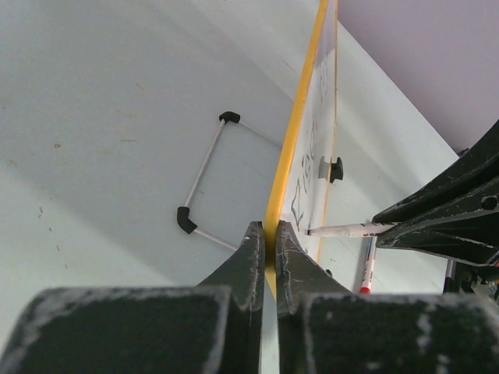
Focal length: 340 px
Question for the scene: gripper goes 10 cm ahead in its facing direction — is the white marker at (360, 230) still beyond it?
No
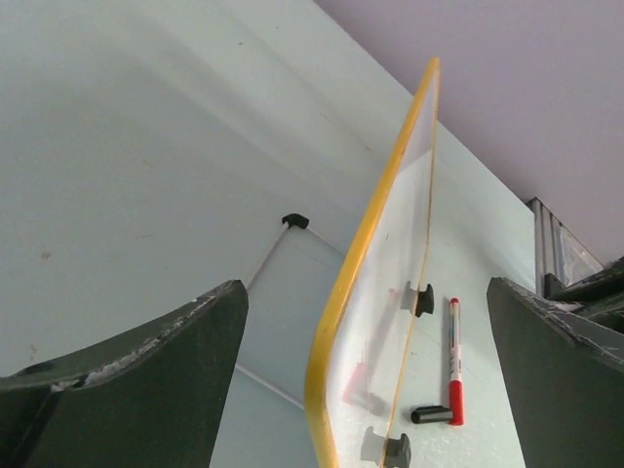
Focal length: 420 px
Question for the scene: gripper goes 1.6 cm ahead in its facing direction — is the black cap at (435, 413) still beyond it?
Yes
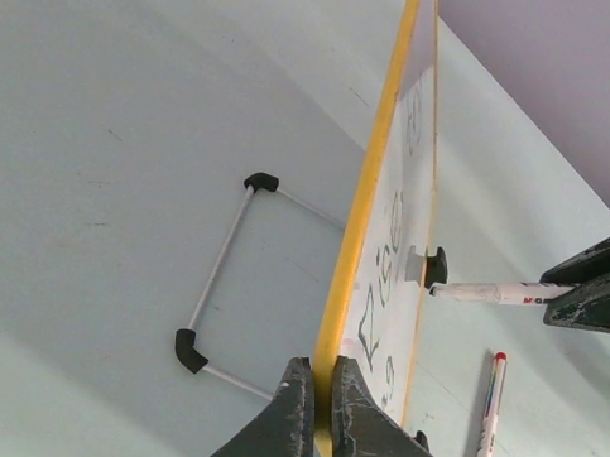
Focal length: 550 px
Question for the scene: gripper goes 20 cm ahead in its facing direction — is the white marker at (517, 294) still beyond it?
No
